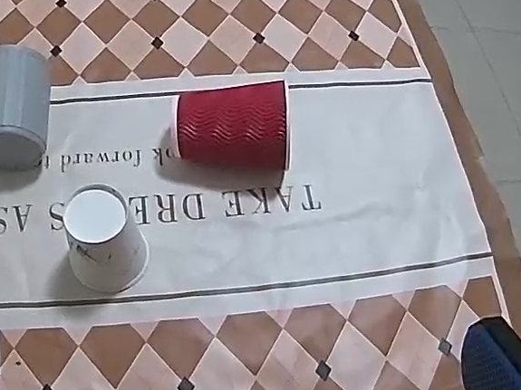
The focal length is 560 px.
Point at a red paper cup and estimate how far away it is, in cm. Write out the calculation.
Pixel: (240, 124)
Endpoints: (174, 129), (287, 124)
Size in pixels = sqrt((287 - 174)^2 + (129 - 124)^2) = 113 px
Actual size ≈ 10.4 cm
Depth = focal length * actual size / size in pixels = 560 * 10.4 / 113 = 51.5 cm
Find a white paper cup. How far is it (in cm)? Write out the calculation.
Pixel: (104, 239)
Endpoints: (68, 252), (137, 225)
Size in pixels = sqrt((137 - 68)^2 + (252 - 225)^2) = 74 px
Actual size ≈ 6.0 cm
Depth = focal length * actual size / size in pixels = 560 * 6.0 / 74 = 45.4 cm
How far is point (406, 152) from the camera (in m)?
0.583
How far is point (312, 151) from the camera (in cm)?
57.7
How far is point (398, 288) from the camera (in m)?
0.503
